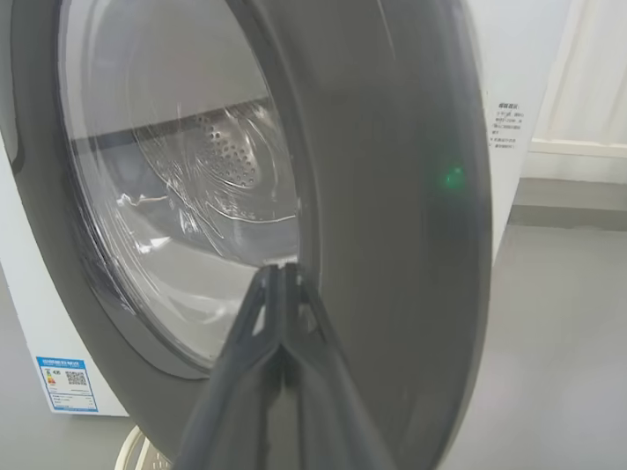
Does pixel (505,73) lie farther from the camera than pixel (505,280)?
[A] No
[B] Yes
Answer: [A] No
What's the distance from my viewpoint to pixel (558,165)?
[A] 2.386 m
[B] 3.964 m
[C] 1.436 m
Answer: [C] 1.436 m
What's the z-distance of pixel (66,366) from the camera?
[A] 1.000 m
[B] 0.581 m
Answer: [B] 0.581 m
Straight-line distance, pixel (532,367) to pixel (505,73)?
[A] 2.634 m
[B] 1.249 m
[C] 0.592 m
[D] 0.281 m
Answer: [C] 0.592 m
